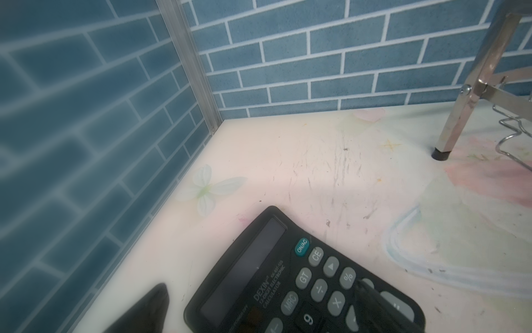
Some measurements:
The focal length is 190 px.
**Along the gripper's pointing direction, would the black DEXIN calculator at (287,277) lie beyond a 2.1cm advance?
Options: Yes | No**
Yes

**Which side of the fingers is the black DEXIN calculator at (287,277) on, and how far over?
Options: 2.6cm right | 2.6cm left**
2.6cm right

